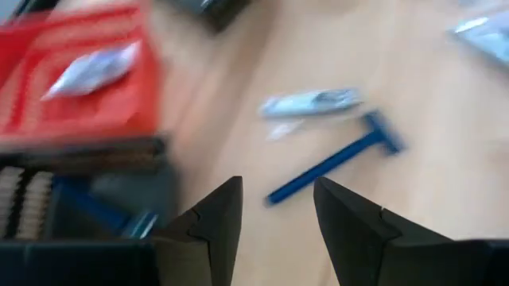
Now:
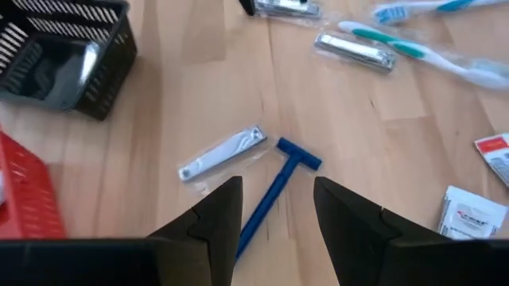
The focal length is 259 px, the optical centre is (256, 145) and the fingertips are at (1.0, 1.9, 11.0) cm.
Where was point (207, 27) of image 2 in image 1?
out of view
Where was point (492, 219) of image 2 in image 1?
out of view
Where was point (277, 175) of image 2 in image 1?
[353, 142]
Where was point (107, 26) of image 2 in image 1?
out of view
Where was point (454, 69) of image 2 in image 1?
out of view
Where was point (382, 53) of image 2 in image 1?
out of view
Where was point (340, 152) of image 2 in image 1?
[429, 146]
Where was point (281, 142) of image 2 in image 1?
[368, 117]
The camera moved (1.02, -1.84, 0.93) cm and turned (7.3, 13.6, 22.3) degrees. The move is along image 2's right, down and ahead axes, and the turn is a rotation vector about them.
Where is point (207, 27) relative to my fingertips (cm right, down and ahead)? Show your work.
Same point in image 1: out of view, so can't triangulate
Estimated depth ≈ 28.0 cm
Right of the camera ≈ -5.4 cm
Down from the camera ≈ -12.9 cm
Offset = (right, down, depth) - fingertips = (-5.4, -12.9, 28.0) - (1.0, 1.9, 11.0) = (-6.4, -14.8, 17.0) cm
Would the fingertips close on that exact spot? no
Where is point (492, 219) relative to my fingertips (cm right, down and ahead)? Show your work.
Same point in image 1: out of view, so can't triangulate
Estimated depth ≈ 18.7 cm
Right of the camera ≈ 17.3 cm
Down from the camera ≈ 5.4 cm
Offset = (right, down, depth) - fingertips = (17.3, 5.4, 18.7) - (1.0, 1.9, 11.0) = (16.3, 3.5, 7.7) cm
Would the fingertips close on that exact spot? no
